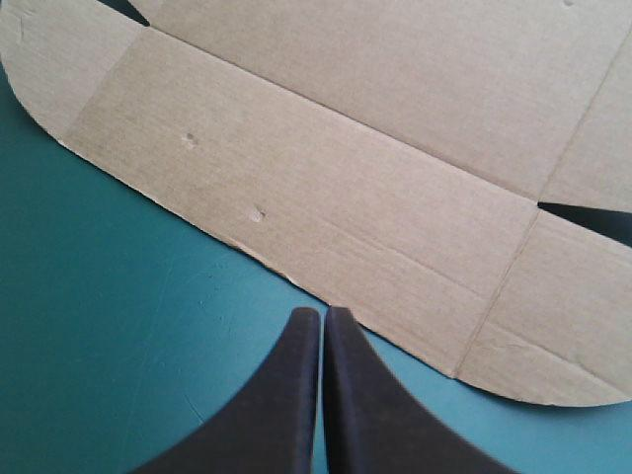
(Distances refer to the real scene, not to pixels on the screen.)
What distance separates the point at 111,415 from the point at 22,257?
10.3cm

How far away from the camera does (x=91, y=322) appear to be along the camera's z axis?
0.250 m

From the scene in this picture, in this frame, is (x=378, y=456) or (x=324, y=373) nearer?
(x=378, y=456)

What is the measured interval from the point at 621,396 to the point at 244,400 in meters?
0.211

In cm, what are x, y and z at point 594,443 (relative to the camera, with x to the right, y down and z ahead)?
(12.3, 10.1, 21.6)

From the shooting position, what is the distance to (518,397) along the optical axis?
0.731 feet

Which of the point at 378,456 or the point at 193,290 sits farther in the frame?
the point at 193,290

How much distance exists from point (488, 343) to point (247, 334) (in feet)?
0.384

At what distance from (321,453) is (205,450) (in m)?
0.171

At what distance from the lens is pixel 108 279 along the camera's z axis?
260 millimetres

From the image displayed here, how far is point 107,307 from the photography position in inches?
9.99

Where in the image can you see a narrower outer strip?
(326, 208)

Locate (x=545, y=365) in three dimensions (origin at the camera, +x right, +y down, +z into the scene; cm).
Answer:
(10.7, 7.0, 22.8)

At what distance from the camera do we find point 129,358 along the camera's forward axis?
242 mm

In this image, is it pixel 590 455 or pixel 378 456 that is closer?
pixel 378 456

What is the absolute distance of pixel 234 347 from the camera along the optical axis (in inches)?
9.55

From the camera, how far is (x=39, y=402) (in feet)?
0.764

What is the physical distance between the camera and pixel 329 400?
96 millimetres
